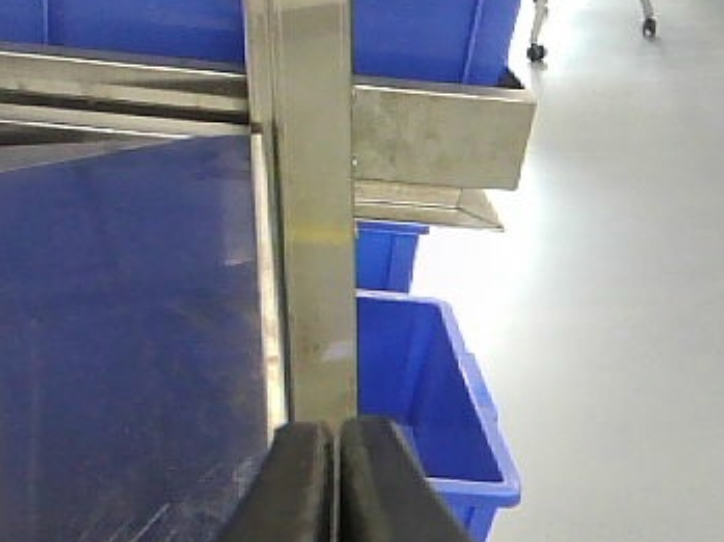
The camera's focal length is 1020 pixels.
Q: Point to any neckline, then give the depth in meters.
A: I can't tell, because I don't see any neckline.
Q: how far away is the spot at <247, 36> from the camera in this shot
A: roughly 0.592 m
